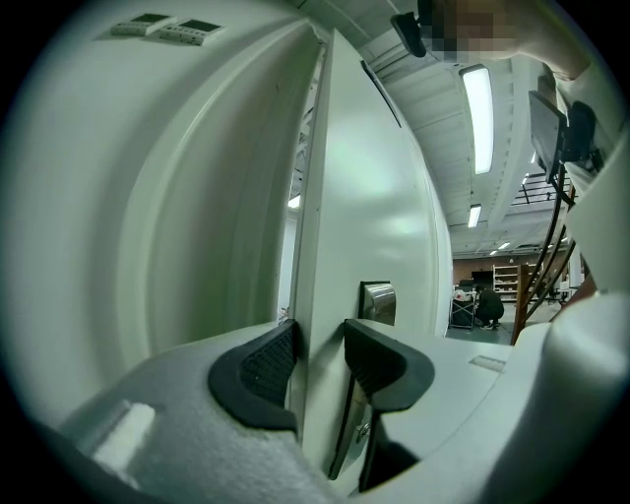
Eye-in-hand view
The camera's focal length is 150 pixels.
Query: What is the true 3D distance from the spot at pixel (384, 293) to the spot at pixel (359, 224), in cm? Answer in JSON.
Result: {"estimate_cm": 6.5}
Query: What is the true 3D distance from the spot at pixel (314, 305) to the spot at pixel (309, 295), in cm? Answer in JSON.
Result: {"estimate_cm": 0.7}
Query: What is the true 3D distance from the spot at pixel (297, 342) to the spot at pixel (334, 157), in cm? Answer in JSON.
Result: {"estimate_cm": 13.6}
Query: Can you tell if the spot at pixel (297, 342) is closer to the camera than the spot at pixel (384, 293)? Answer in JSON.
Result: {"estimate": true}
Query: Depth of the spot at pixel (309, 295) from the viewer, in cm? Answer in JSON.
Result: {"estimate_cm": 8.5}
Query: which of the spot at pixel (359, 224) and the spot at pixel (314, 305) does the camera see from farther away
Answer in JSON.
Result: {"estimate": "spot at pixel (359, 224)"}
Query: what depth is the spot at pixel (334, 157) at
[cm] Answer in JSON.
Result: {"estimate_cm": 10.4}
